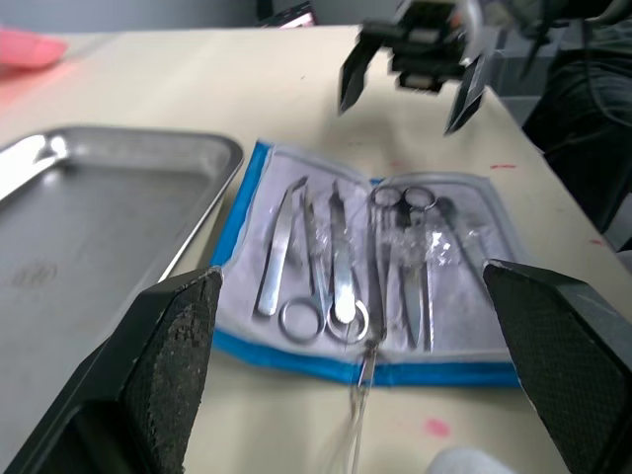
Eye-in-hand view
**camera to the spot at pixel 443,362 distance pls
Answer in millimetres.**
Its depth is about 184 millimetres.

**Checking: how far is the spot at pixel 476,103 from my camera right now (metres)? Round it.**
Maybe 0.26 metres.

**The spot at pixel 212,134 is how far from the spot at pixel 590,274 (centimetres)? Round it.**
It comes to 29 centimetres.

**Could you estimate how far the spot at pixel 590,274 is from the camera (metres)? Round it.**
About 0.22 metres from the camera.

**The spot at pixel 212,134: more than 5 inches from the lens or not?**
Yes.

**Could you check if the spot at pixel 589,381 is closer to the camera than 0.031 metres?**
No.

